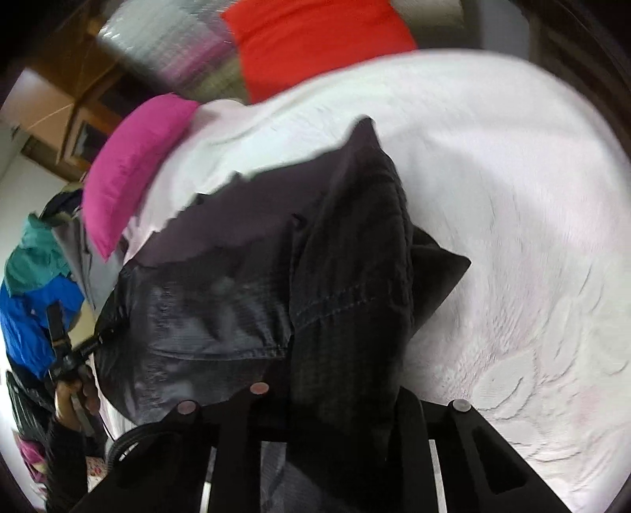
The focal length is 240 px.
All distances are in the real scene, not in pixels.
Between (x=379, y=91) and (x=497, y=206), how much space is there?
0.231m

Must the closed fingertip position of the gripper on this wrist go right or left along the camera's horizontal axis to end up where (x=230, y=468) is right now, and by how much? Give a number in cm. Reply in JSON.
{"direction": "left", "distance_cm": 2.3}

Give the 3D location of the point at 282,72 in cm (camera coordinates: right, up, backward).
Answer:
(-7.6, 41.3, -35.5)

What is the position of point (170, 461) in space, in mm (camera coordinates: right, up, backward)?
(-41, -50, -42)

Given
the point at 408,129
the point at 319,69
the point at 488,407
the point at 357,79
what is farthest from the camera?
the point at 319,69

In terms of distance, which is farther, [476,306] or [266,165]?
[266,165]

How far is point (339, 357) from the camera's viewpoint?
8.4 centimetres

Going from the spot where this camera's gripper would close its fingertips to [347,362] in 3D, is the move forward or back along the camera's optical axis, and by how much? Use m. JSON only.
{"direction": "back", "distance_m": 0.047}

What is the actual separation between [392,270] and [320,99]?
1.129ft

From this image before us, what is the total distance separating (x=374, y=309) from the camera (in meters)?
0.090

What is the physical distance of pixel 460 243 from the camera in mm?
158

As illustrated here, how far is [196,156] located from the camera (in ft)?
1.165

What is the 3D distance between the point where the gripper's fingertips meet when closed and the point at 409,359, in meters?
0.069

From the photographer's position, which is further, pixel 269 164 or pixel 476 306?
pixel 269 164

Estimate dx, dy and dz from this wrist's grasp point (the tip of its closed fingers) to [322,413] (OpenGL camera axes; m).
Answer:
(0.000, -0.009, 0.057)

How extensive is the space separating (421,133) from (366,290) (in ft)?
0.677

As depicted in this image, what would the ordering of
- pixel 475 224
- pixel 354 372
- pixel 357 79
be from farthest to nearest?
pixel 357 79 → pixel 475 224 → pixel 354 372

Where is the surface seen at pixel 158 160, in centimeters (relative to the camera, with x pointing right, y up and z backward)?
(-28.5, 20.7, -32.1)

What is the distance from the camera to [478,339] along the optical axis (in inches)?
5.40

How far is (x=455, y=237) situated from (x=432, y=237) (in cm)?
1.9

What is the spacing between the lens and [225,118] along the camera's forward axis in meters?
0.376

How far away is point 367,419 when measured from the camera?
6.9 centimetres

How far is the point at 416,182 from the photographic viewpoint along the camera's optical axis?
18.9 cm

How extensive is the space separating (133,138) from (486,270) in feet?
1.744

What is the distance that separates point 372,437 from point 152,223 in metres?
0.548

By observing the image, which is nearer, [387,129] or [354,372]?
[354,372]

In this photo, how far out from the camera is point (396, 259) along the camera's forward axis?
0.324ft
